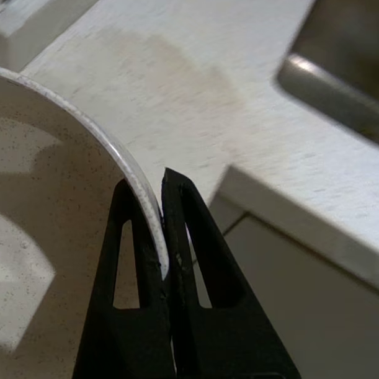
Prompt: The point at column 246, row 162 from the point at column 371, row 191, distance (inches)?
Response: Best guess: 4.2 inches.

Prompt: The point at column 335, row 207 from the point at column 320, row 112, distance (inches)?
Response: Best guess: 5.5 inches.

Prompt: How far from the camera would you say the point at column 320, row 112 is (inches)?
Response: Roughly 17.1 inches from the viewpoint.

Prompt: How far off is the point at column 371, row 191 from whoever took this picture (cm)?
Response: The point at column 371, row 191 sits about 35.0 centimetres away.

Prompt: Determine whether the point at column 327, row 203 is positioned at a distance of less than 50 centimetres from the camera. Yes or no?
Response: yes

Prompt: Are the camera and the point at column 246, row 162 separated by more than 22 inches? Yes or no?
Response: no

